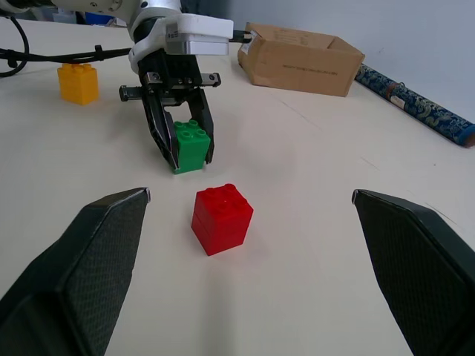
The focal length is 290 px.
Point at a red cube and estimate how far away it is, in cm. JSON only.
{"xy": [220, 219], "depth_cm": 19.0}
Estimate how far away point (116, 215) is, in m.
0.074
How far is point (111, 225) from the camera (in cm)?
7.2
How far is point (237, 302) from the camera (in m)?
0.183
